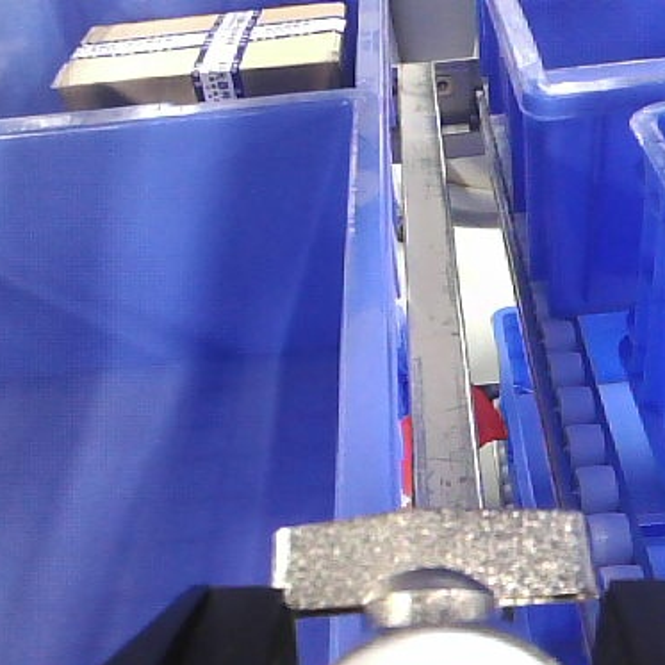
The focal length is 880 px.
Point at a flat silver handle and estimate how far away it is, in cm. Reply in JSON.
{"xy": [434, 557], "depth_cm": 11.2}
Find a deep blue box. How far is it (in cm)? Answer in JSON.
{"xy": [113, 355], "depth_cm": 57.4}
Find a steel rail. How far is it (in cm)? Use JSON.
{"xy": [437, 323], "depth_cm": 59.6}
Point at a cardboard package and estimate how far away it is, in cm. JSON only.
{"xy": [211, 45], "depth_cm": 74.0}
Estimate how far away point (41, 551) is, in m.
0.473
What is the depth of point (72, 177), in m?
0.491
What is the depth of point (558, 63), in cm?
86.2
